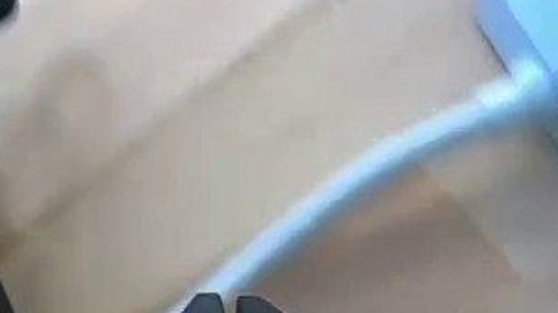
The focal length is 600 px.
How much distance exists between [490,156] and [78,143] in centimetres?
11.2

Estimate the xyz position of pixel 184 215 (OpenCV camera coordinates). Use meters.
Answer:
(-0.026, 0.016, 0.160)

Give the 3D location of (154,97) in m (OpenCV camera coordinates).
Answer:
(-0.037, -0.018, 0.176)

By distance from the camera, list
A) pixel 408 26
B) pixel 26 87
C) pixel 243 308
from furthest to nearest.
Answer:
pixel 26 87
pixel 408 26
pixel 243 308

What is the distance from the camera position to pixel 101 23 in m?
0.192

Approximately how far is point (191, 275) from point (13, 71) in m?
0.099

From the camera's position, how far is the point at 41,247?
167 mm

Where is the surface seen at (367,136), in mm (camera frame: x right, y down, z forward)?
(21, -5, 156)

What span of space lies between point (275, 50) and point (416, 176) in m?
0.052

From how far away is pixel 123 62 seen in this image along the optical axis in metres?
0.184

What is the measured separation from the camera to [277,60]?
0.170 metres

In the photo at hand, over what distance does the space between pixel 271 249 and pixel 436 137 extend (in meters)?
0.046

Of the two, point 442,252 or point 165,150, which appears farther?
point 165,150

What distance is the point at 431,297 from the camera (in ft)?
0.455

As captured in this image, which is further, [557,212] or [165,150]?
[165,150]

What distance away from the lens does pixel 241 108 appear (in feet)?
0.550

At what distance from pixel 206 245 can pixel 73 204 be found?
0.045 meters

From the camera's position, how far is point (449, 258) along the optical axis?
0.141 metres

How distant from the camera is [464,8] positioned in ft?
0.533

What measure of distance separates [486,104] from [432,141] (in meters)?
0.014

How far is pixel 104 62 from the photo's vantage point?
0.609 feet

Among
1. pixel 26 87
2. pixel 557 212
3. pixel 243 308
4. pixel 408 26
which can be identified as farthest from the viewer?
pixel 26 87

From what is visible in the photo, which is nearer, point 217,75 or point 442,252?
point 442,252
